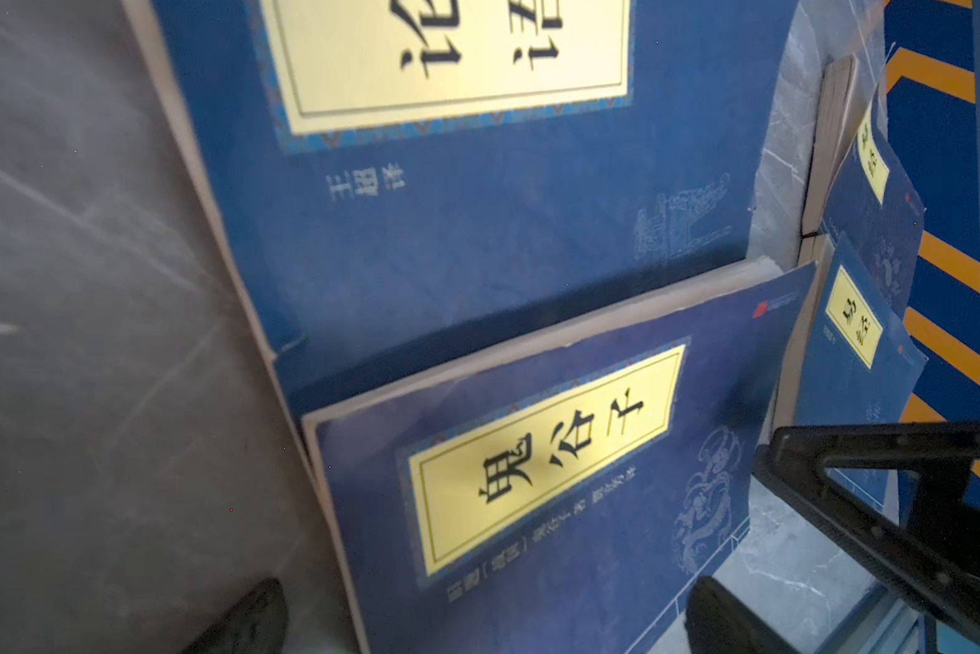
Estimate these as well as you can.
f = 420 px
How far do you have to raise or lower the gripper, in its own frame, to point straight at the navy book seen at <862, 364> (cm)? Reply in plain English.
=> The up/down offset of the navy book seen at <862, 364> from the tool axis, in the tool frame, is 4.5 centimetres down.
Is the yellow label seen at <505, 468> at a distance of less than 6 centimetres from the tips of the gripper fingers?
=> Yep.
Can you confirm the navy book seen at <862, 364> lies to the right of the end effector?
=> Yep.
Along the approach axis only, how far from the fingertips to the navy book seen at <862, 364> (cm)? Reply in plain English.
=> 20.0 centimetres ahead.
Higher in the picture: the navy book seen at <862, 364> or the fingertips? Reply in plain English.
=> In the picture, the navy book seen at <862, 364> appears higher than the fingertips.
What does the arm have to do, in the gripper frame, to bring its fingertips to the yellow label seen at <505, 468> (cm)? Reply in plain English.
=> The gripper should go 0.5 centimetres right, 2.1 centimetres up and 1.9 centimetres forward.
